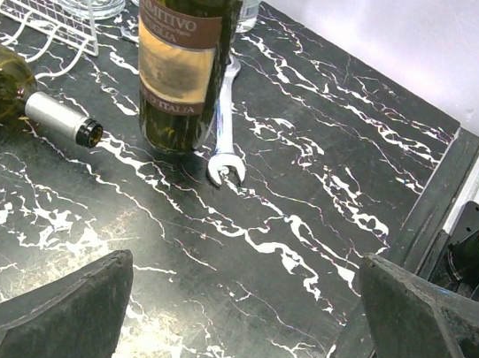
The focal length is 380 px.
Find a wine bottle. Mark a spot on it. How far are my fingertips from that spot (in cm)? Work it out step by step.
Where the fingertips would meet: at (244, 261), depth ≈ 14.9 cm
Wine bottle: at (188, 26), depth ≈ 27.3 cm
Forward = object depth - fingertip depth = 27.3 - 14.9 = 12.4 cm
Right of the fingertips ≈ -4.3 cm
Down from the fingertips ≈ -15.3 cm
Straight-line distance = sqrt(forward^2 + right^2 + down^2) = sqrt(12.4^2 + (-4.3)^2 + (-15.3)^2) = 20.2 cm
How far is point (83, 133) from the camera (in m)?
0.363
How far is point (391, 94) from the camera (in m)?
0.581
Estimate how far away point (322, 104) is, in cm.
53.3
